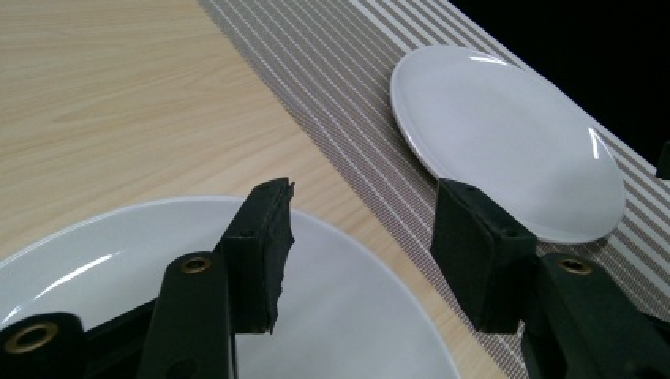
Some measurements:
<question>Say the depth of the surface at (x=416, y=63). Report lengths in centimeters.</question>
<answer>29.3 centimeters or so.</answer>
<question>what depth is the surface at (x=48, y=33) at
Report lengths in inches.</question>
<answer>Around 8.6 inches.</answer>
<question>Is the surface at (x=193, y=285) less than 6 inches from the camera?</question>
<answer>yes</answer>
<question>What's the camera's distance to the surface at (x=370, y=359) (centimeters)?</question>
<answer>About 15.4 centimeters.</answer>
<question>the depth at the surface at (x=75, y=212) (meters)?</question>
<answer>Roughly 0.163 meters from the viewpoint.</answer>
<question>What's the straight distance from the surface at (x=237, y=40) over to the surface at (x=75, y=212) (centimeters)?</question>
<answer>Close to 17.4 centimeters.</answer>
